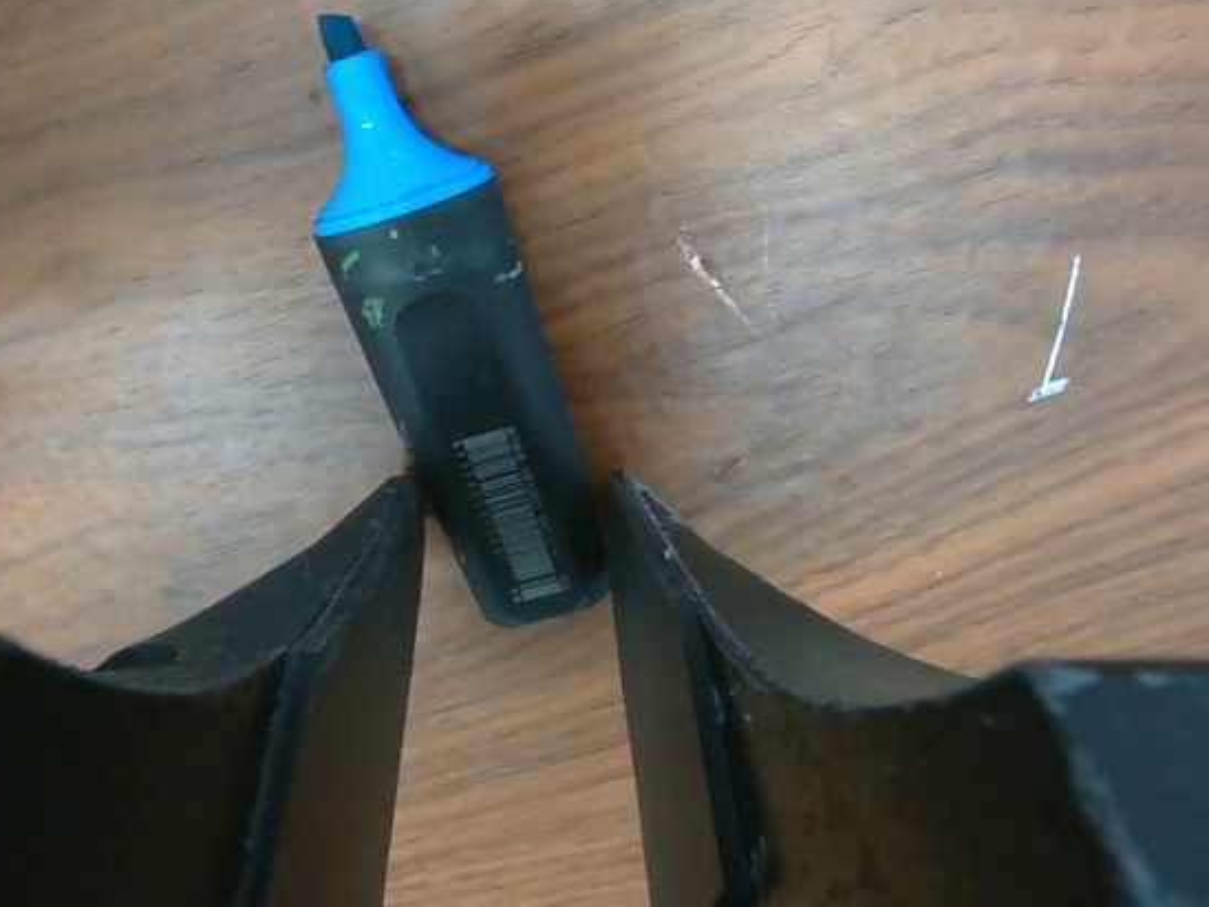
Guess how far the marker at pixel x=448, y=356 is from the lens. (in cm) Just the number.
13
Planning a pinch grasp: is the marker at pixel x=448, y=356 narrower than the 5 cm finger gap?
yes
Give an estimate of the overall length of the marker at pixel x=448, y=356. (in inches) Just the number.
4
